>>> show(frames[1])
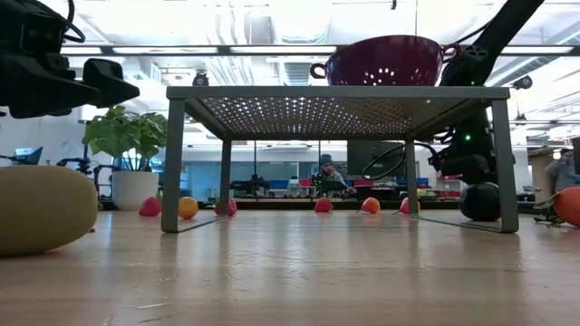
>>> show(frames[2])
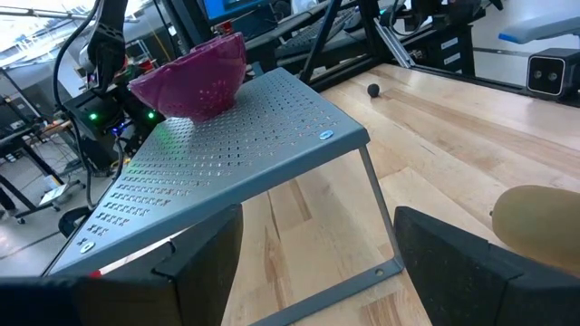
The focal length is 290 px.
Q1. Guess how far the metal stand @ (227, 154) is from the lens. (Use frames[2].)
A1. 21.4 cm

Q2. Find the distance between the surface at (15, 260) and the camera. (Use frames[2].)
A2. 220.8 cm

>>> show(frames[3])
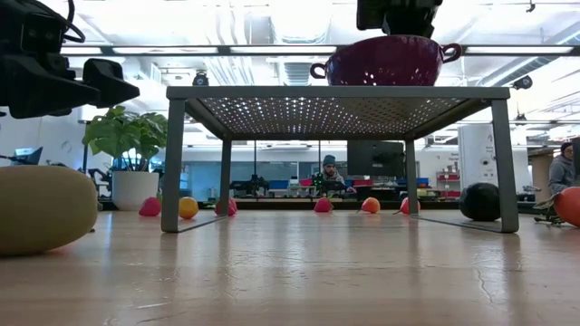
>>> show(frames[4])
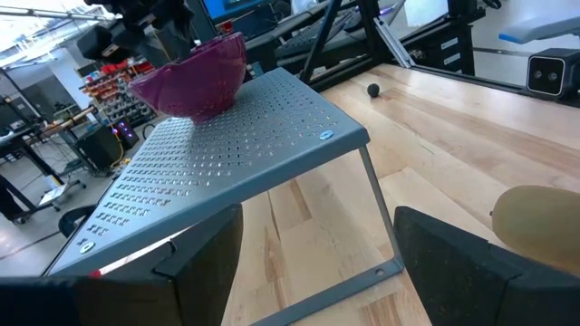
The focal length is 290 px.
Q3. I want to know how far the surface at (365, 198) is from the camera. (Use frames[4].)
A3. 34.3 cm

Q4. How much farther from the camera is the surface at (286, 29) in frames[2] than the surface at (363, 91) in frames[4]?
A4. 35.1 cm

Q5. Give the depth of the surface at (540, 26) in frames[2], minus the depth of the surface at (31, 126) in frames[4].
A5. -230.5 cm

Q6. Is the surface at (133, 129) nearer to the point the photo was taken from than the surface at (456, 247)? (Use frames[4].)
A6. no

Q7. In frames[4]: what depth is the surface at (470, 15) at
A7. 77.1 cm

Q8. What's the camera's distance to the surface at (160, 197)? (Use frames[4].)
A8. 19.7 cm

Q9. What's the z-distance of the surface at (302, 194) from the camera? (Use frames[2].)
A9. 39.4 cm

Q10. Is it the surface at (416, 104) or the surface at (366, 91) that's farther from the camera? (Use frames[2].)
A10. the surface at (366, 91)

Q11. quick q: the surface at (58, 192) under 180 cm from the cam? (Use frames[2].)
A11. no

